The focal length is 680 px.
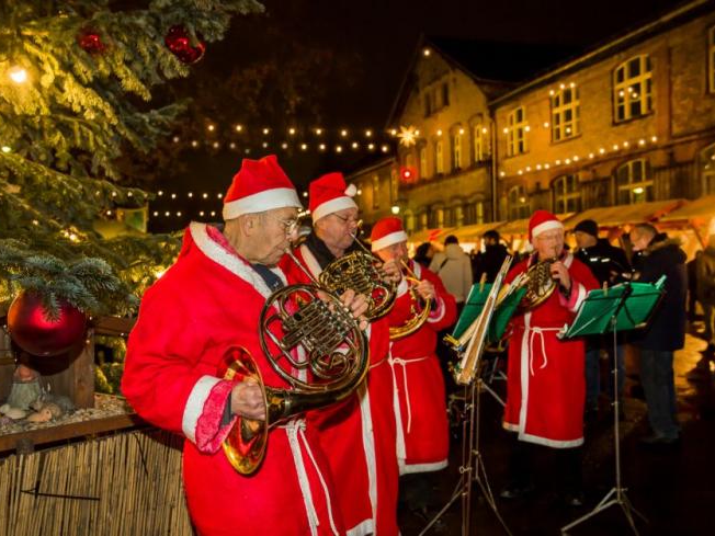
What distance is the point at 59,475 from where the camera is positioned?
139 inches

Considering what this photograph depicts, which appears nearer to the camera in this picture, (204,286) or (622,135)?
(204,286)

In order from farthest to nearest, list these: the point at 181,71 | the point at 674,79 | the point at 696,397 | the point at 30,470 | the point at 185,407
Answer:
1. the point at 674,79
2. the point at 696,397
3. the point at 181,71
4. the point at 30,470
5. the point at 185,407

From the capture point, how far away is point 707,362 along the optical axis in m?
11.9

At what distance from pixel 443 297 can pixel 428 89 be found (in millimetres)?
32627

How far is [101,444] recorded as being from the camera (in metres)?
3.68

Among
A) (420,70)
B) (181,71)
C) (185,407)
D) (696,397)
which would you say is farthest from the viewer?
(420,70)

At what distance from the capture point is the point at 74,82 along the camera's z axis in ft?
16.0

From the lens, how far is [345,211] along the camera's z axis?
182 inches

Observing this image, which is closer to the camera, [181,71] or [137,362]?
[137,362]

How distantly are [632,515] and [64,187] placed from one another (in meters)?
5.29

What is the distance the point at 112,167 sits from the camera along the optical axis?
6.04 meters

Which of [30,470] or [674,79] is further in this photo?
[674,79]

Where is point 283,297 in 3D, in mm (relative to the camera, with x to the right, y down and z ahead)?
(-286, 114, 2617)

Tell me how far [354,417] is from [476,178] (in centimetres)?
2921

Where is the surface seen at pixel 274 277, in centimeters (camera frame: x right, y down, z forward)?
(-37, 4, 301)

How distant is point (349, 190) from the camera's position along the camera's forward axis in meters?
4.88

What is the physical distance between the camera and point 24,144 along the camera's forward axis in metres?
5.96

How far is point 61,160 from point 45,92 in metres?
1.04

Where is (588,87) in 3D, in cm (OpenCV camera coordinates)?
(805, -632, 2404)

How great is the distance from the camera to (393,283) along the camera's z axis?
4.08 meters

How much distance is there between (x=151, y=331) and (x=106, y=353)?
15.4 feet
